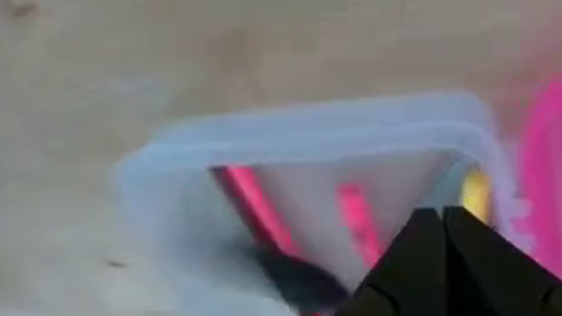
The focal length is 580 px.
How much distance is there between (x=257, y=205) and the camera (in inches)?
9.22

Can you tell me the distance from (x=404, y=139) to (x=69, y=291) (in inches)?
7.85

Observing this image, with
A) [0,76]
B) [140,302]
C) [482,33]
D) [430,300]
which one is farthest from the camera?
[140,302]

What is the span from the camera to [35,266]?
0.31m

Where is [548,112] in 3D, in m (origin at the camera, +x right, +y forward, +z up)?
(0.083, 0.170, 0.014)

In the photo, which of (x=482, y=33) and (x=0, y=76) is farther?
(x=0, y=76)

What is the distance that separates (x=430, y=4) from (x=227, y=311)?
179 mm

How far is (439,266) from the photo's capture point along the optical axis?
0.08m

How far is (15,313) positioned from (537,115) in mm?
289

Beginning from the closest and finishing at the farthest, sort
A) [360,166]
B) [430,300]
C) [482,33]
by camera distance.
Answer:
[430,300], [482,33], [360,166]

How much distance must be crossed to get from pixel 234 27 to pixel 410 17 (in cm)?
5.7

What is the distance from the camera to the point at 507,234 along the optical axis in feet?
0.66

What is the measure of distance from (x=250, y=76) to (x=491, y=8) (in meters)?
0.08

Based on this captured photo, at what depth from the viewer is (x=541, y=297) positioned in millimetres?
67

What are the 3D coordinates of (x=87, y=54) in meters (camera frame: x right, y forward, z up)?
(-0.066, 0.215, 0.036)

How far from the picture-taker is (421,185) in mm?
203

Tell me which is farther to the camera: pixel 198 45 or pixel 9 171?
pixel 9 171

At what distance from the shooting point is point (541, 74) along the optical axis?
164 mm

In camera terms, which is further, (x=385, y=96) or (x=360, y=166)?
(x=360, y=166)

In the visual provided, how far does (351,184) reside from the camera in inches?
8.38

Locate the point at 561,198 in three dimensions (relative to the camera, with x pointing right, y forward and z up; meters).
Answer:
(0.096, 0.187, -0.014)

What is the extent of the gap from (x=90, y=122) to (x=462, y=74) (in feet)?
0.46

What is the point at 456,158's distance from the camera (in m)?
0.19
